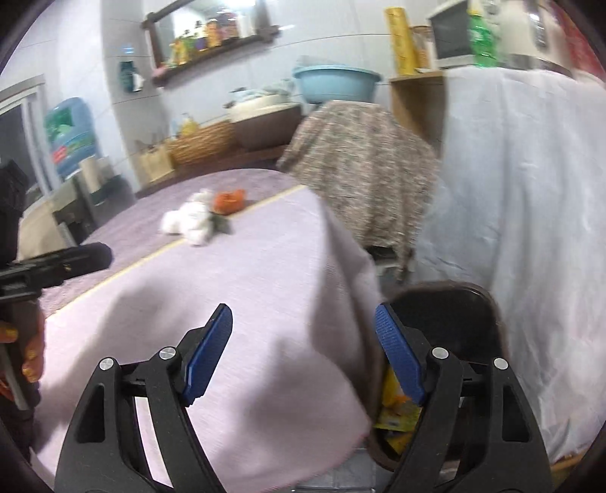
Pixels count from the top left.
**Let me know the depth of the yellow wrapper at (x=398, y=413). Use meters.**
0.347 m

**The dark bin at (x=455, y=307) from the round table at (x=235, y=288), distance? Use meters.**
0.365 m

**Ranking the dark bin at (x=455, y=307) and the spot at pixel (x=320, y=422) by distance from the camera, which comes out farther?**
The dark bin at (x=455, y=307)

**From the camera, how far is the round table at (x=235, y=288)? Use meters.**
0.213 m

